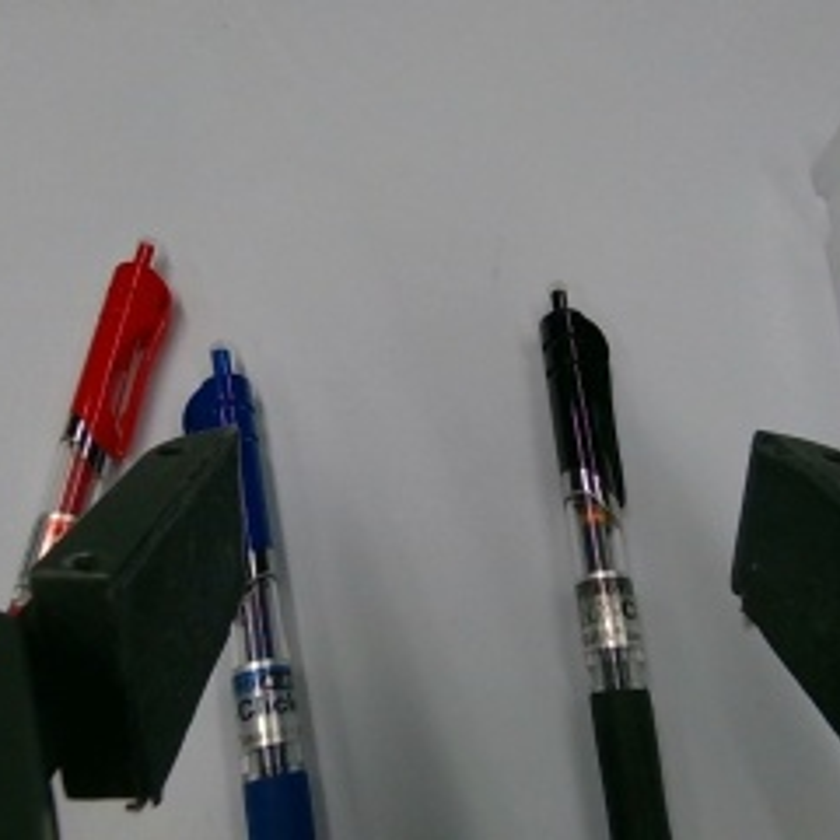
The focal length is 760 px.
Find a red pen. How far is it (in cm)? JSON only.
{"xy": [131, 334], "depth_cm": 17.8}
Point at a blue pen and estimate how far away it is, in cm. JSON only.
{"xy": [274, 778], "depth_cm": 13.5}
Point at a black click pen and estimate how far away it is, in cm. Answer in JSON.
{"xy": [572, 341], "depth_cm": 18.3}
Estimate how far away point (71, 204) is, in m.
0.207
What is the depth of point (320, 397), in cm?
18.3
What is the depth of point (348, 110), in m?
0.229
